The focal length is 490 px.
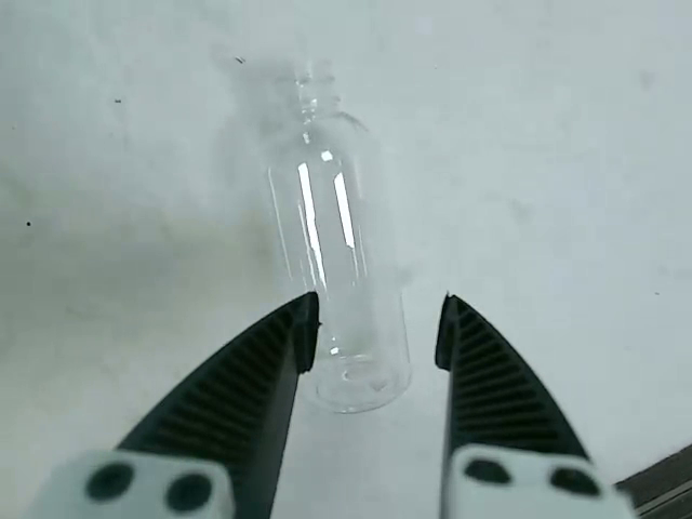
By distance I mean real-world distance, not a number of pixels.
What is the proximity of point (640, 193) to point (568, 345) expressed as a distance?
68 millimetres

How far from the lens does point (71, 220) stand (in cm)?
17.5

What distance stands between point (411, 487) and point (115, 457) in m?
0.162

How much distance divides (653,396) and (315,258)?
6.25 inches

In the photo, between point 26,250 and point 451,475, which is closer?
point 451,475

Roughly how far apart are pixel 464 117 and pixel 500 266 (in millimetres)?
60

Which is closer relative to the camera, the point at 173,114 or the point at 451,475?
the point at 451,475

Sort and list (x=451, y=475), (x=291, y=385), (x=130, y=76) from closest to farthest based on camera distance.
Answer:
(x=451, y=475) < (x=291, y=385) < (x=130, y=76)

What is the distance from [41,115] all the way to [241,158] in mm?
68

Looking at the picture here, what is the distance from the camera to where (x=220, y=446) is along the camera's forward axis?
0.083m

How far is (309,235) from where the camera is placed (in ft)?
0.604

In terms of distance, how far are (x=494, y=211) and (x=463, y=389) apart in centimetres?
10.7

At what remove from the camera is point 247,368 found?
0.105 m

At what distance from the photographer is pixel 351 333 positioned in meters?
0.193

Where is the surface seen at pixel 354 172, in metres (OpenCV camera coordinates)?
(-0.001, -0.033, 0.181)

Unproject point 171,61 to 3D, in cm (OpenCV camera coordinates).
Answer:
(-6.3, -6.8, 16.7)

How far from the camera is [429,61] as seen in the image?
0.179 meters

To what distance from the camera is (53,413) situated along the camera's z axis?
0.621ft

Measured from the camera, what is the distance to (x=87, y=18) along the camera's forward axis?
16.2cm

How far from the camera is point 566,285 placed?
20.0 centimetres

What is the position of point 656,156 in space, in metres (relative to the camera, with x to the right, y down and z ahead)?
(0.119, -0.041, 0.193)

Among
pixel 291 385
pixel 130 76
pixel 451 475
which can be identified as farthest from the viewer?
pixel 130 76
